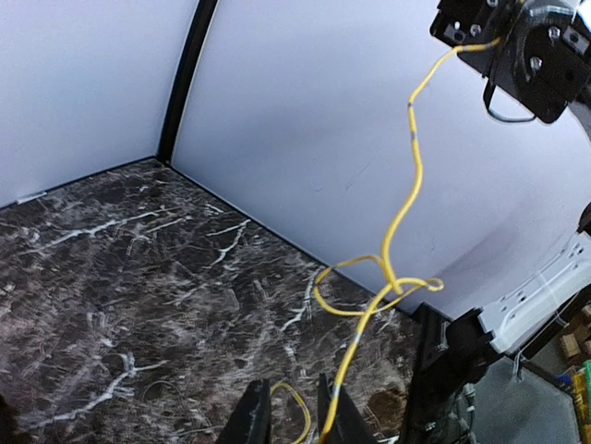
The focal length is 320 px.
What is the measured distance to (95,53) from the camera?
1.448 feet

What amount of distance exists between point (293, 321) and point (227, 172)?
0.399 metres

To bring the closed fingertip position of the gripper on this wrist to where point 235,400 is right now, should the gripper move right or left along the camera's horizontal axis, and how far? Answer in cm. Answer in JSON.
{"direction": "left", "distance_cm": 6.5}

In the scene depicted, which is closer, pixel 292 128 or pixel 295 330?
pixel 295 330

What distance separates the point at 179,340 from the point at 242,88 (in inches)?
20.41

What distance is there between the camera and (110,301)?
369 millimetres

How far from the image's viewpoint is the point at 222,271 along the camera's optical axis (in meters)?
0.501

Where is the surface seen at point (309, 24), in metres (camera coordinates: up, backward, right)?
(0.385, -0.532, 0.043)

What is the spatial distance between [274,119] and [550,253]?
641mm

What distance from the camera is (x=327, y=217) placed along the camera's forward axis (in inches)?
26.10

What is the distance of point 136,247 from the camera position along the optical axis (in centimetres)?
46.5

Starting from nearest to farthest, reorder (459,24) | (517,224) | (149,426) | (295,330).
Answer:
(459,24)
(149,426)
(295,330)
(517,224)

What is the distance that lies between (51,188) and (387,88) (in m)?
0.672

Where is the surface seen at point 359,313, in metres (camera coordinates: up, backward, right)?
(-0.157, -0.532, 0.126)

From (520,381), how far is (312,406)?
52.5 cm

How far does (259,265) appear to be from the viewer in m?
0.548

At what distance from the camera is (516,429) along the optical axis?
397 mm

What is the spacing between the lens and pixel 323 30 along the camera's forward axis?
526mm

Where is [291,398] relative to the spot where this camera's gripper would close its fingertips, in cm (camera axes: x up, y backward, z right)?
(-16.5, -26.5, 0.2)

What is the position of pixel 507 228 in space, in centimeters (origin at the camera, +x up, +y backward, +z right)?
(-0.9, -51.1, 42.4)

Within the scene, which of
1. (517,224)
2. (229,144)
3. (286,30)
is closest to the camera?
(517,224)

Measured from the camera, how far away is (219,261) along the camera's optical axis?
518mm

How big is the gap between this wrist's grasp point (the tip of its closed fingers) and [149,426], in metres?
0.276

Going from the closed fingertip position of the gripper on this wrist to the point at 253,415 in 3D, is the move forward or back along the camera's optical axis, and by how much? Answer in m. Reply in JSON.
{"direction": "back", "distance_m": 0.022}

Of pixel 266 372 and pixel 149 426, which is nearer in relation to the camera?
pixel 149 426

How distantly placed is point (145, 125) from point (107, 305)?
46.9 cm

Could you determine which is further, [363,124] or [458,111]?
[363,124]
